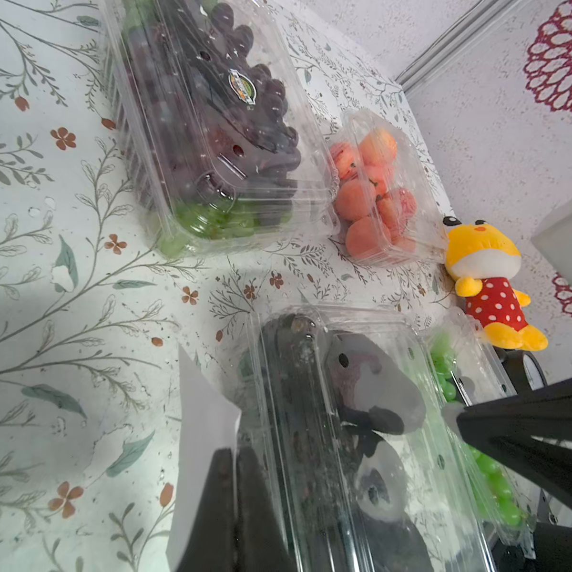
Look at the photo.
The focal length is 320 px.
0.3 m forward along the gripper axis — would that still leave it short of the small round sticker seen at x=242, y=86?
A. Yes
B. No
B
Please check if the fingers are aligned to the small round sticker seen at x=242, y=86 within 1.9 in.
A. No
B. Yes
A
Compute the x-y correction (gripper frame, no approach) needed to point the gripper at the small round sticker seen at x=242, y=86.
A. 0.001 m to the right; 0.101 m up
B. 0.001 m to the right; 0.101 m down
A
